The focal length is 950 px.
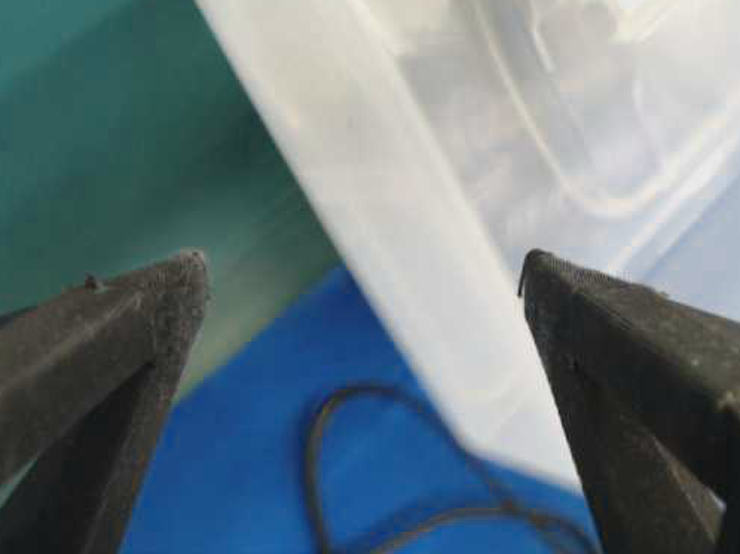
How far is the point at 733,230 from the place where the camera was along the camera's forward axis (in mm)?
356

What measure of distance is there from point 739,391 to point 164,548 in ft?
0.75

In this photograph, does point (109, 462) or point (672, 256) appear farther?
point (672, 256)

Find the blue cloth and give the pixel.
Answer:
[251, 471]

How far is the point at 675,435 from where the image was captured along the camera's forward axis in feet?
0.34

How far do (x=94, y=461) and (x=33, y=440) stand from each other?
33 mm

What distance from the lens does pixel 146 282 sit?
141 millimetres

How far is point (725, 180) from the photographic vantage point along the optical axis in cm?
37.0

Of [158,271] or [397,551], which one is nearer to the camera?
[158,271]

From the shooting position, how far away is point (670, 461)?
13.1cm

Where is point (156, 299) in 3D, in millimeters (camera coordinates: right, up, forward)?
(-31, -3, 139)

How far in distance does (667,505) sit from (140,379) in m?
0.08

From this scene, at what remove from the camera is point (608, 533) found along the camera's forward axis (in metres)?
0.13

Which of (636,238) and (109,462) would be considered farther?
(636,238)

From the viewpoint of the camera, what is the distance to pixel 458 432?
309 millimetres

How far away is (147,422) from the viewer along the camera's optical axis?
14.0cm

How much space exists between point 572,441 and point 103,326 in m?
0.07

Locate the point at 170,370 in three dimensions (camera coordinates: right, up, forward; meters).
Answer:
(-0.032, -0.015, 0.149)

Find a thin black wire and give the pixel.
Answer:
(314, 462)
